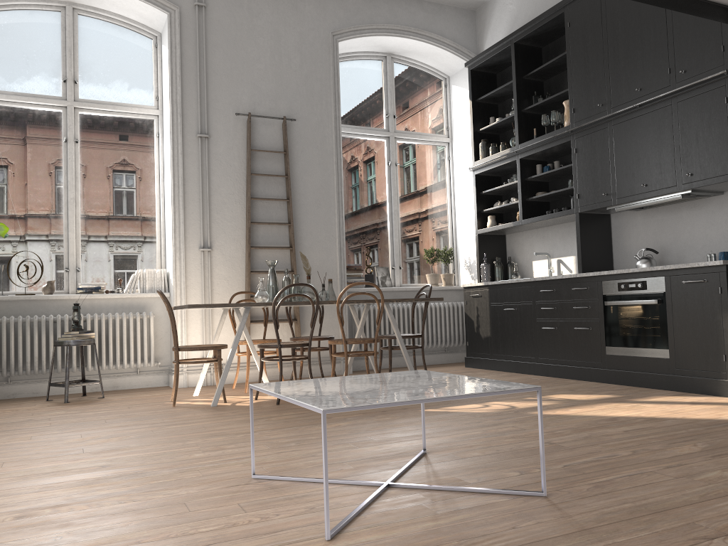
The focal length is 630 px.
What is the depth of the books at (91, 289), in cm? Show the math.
Endpoints: (77, 290), (103, 289)
True size ≈ 25.9 cm
Apparent size = √((103 - 77)² + (290 - 289)²) = 26 px
Distance from the camera = focal length × true size / apparent size = 630 × 25.9 / 26 = 627.6 cm
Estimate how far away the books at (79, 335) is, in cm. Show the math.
Endpoints: (58, 338), (95, 337)
True size ≈ 33.1 cm
Apparent size = √((95 - 58)² + (338 - 337)²) = 37 px
Distance from the camera = focal length × true size / apparent size = 630 × 33.1 / 37 = 563.6 cm
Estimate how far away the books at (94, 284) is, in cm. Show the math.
Endpoints: (77, 284), (107, 284)
True size ≈ 28.9 cm
Apparent size = 107 - 77 = 30 px
Distance from the camera = focal length × true size / apparent size = 630 × 28.9 / 30 = 606.9 cm
